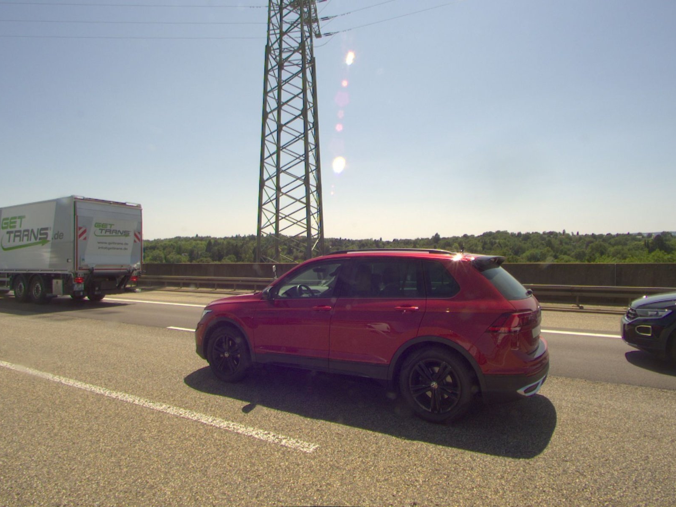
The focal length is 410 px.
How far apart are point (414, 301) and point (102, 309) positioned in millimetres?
12528

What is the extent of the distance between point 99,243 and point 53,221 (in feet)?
6.20

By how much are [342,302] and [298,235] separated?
42.7 metres

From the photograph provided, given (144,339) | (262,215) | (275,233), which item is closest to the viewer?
(144,339)

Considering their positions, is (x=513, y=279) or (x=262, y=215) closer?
(x=513, y=279)

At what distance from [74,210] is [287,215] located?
32041mm

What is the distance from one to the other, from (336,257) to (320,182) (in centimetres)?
4816

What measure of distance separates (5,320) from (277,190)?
4344 cm

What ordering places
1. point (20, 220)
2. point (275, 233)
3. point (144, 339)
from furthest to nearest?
point (275, 233) → point (20, 220) → point (144, 339)

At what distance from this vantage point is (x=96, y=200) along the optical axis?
14159 mm

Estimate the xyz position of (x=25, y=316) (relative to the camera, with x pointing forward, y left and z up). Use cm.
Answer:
(1141, 890, -171)

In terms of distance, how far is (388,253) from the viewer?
4.65 metres

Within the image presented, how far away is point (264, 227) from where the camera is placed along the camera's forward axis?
47421 millimetres

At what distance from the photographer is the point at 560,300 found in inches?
567

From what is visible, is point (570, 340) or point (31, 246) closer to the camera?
point (570, 340)

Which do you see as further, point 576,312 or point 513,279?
point 576,312

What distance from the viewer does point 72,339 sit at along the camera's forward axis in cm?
794

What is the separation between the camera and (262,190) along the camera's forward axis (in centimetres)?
4777

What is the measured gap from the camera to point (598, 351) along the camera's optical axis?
7250mm

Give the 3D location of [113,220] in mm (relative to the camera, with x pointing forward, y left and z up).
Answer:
(14597, 8095, 1129)

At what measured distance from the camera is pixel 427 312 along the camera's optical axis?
4.02m

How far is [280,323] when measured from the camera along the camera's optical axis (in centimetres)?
476

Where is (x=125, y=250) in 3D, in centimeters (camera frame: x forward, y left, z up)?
(1499, 785, 12)
